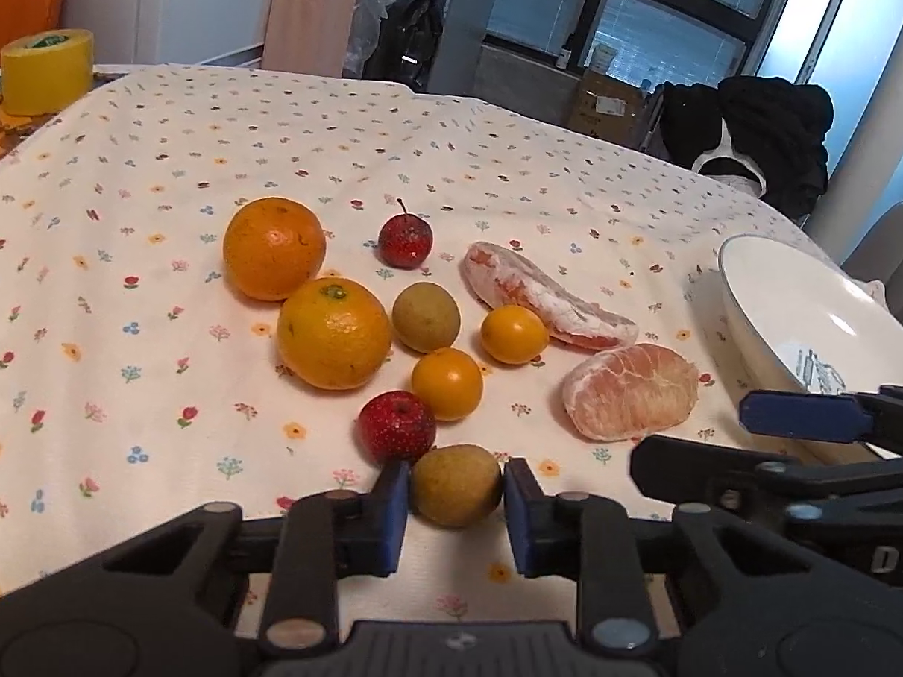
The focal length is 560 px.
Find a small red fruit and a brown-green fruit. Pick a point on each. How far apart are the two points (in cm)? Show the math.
Small red fruit: pixel (396, 426), depth ≈ 16.6 cm
Brown-green fruit: pixel (455, 485), depth ≈ 14.8 cm
Offset in the image plane ≈ 2.3 cm
Depth offset = 16.6 − 14.8 = 1.8 cm
Total distance = √(offset in the image plane² + depth offset²) = √(2.3² + 1.8²) = 2.9 cm
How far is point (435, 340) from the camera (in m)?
0.21
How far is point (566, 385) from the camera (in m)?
0.21
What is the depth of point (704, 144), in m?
1.08
